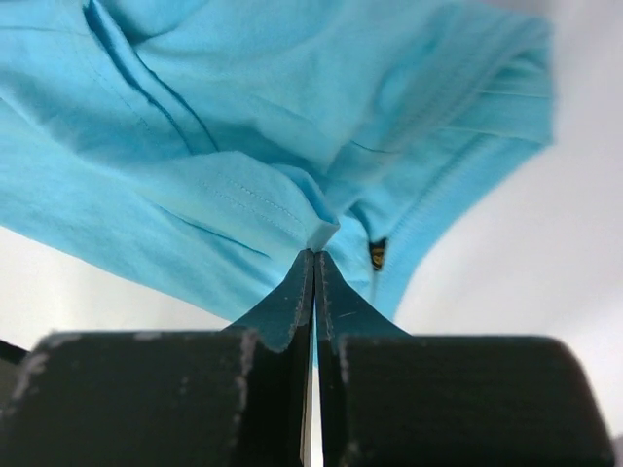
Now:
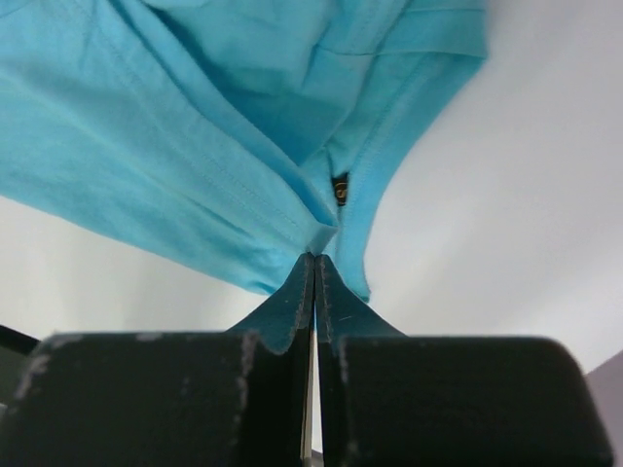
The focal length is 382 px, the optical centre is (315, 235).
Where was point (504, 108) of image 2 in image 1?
[559, 187]
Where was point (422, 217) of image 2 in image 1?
[461, 284]
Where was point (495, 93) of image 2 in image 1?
[552, 173]
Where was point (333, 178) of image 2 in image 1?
[370, 244]
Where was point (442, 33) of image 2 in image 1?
[503, 116]
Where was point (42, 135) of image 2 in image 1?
[66, 181]
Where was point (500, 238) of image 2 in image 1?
[540, 309]
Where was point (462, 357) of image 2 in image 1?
on the gripper
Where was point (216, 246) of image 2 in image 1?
[242, 296]
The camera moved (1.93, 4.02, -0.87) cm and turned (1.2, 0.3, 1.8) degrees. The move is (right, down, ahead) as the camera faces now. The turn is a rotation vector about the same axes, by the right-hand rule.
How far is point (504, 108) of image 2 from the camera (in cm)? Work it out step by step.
Match in image 1: (559, 187)
Lens distortion: small
Corrected for the turn = (559, 187) rotated by (-1.2, -0.3, -1.8) degrees = (554, 188)
Parallax in y = 188 - 108 = 80 px
Pixels from centre = 188 - 235 = -47 px
Depth = (focal length × move down - pixels from centre × move ahead) / parallax = (382 × 4.02 - (-47) × (-0.87)) / 80 = (1535.64 - 40.89) / 80 = 1494.75 / 80 = 18.7 cm
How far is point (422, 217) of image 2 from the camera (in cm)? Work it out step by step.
Match in image 1: (461, 284)
Lens distortion: small
Corrected for the turn = (461, 284) rotated by (-1.2, -0.3, -1.8) degrees = (461, 287)
Parallax in y = 287 - 217 = 70 px
Pixels from centre = 287 - 235 = 52 px
Depth = (focal length × move down - pixels from centre × move ahead) / parallax = (382 × 4.02 - 52 × (-0.87)) / 70 = (1535.64 - (-45.24)) / 70 = 1580.88 / 70 = 22.6 cm
